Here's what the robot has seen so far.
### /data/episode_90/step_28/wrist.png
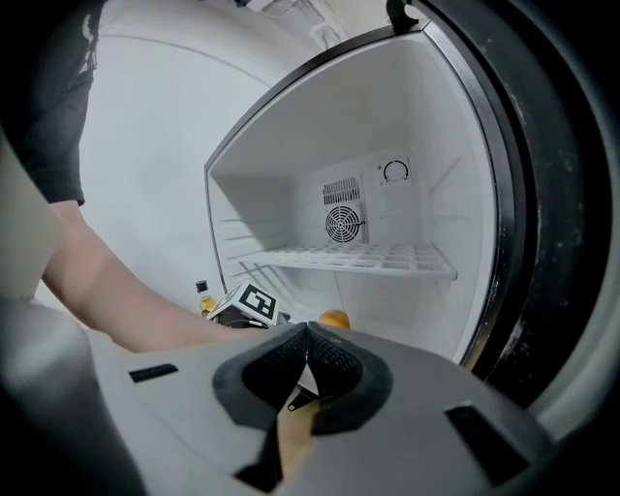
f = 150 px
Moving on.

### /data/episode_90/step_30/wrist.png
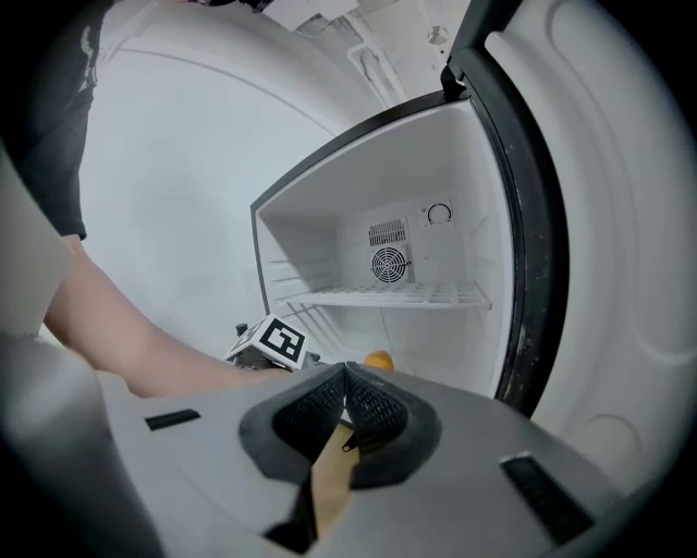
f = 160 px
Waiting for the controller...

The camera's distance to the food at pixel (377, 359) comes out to 301 millimetres.
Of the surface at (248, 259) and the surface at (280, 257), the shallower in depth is the surface at (280, 257).
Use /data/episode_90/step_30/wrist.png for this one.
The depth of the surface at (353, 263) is 406 millimetres.
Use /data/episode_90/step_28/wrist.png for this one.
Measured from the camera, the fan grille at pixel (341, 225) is 299 millimetres away.
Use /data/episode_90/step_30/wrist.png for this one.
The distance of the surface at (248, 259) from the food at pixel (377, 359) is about 535 millimetres.
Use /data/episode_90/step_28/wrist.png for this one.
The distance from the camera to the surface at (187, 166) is 400 millimetres.
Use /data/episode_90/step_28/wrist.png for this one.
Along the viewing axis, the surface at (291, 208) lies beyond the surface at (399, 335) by 115 millimetres.
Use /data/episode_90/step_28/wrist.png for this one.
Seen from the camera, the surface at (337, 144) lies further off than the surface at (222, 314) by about 51 millimetres.
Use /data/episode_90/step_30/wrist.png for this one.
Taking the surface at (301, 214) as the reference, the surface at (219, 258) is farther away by 132 millimetres.
